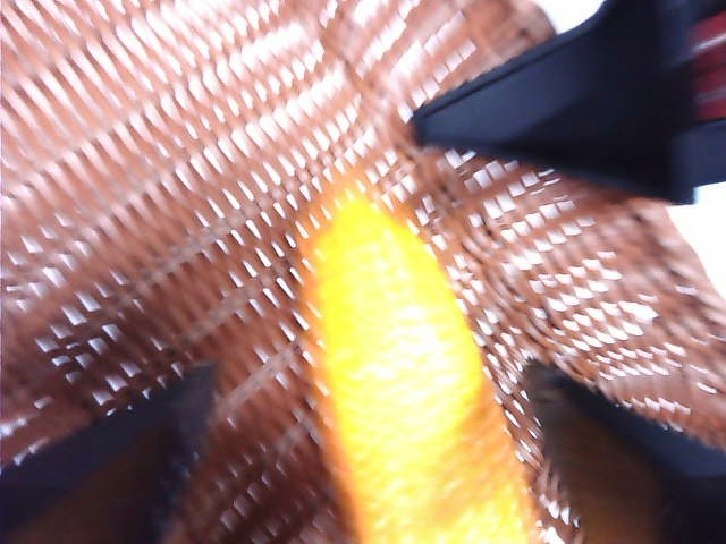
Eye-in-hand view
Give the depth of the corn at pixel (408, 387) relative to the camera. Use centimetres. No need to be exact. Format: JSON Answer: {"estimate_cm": 10}
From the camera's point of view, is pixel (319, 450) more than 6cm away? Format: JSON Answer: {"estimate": true}
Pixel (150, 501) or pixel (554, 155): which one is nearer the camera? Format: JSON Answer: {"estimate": "pixel (150, 501)"}
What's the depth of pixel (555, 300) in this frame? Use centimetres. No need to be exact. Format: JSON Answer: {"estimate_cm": 18}
